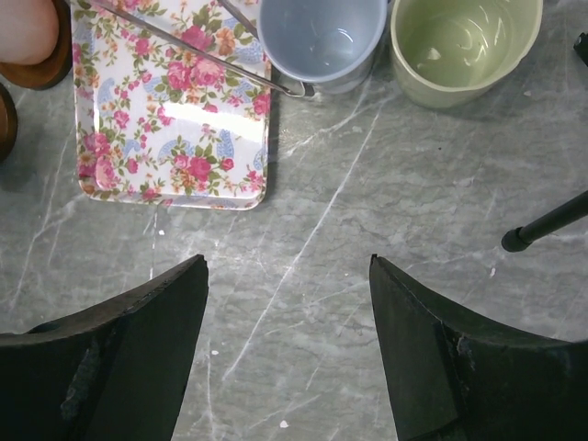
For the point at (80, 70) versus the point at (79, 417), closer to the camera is the point at (79, 417).
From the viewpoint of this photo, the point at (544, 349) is 4 cm away.
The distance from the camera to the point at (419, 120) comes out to 32 cm.
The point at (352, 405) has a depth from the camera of 36 cm.
